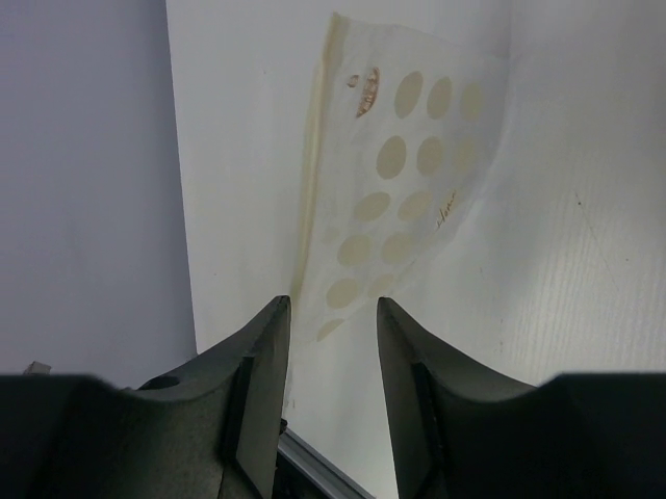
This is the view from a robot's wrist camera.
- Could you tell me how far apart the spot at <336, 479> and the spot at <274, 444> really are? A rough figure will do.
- approx. 41 cm
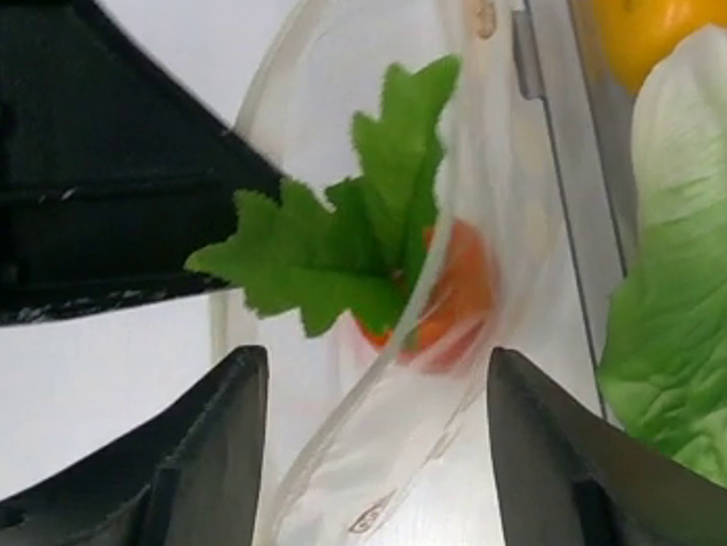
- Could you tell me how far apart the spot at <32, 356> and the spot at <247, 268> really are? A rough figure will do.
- approx. 33 cm
